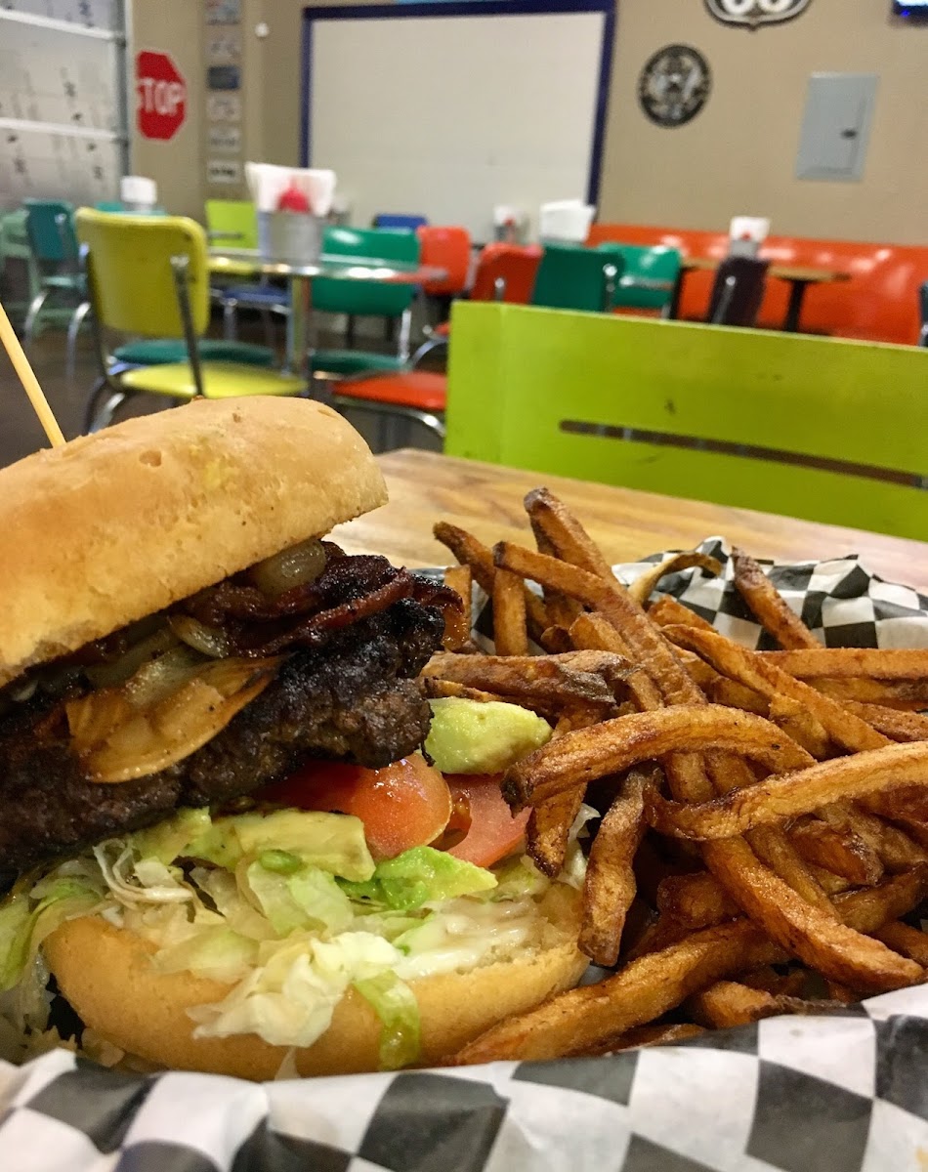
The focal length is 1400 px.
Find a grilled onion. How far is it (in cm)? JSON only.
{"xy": [162, 719], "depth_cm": 28.2}
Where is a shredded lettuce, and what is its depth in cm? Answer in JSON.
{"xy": [421, 880], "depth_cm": 29.8}
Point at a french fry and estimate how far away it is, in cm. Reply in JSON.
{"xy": [624, 997], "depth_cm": 27.9}
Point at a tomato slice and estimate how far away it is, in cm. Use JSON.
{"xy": [374, 801], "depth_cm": 30.5}
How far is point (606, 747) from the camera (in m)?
0.300
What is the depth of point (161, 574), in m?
0.268
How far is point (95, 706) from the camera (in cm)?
28.2
